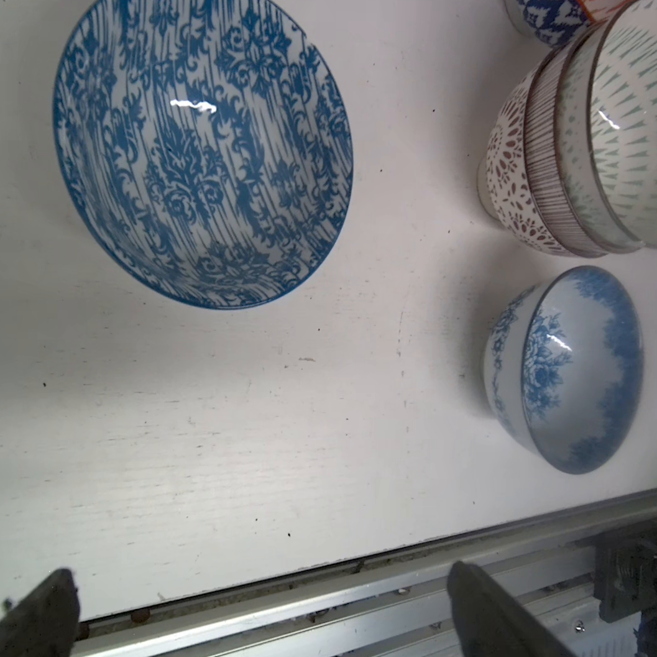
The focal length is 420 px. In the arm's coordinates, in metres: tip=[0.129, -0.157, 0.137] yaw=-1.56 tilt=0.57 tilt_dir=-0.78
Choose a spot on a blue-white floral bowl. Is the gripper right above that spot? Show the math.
Blue-white floral bowl: pixel (204, 132)
Going straight down, the gripper lands at: (165, 436)
Error right in the picture ≈ 0.020 m
Error up in the picture ≈ 0.140 m
Picture right, in the arm's axes = (cos(yaw), sin(yaw)) = (cos(-1.56), sin(-1.56)) = (0.011, -1.000)
Picture up, in the arm's axes = (-sin(yaw), cos(yaw)) = (1.000, 0.011)
Move = error right × picture right + error up × picture up = 0.020 × (0.011, -1.000) + 0.140 × (1.000, 0.011) = (0.140, -0.018) m
Goal = tip + move = (0.129, -0.157) + (0.140, -0.018) = (0.269, -0.175) m
Distance to move = √(0.140² + (-0.018)²) = 0.141 m
Lined up (within 0.02 m)? 0.141 ≥ 0.02, so no
